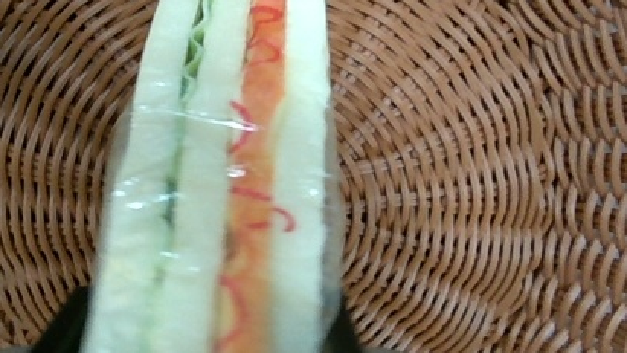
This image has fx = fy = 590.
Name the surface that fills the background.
Woven wicker, like a basket
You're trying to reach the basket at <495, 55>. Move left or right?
right
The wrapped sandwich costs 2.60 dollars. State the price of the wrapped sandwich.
2.60 dollars
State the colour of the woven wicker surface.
The woven wicker is brown.
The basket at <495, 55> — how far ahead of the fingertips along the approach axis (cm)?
Estimated 5.5 cm.
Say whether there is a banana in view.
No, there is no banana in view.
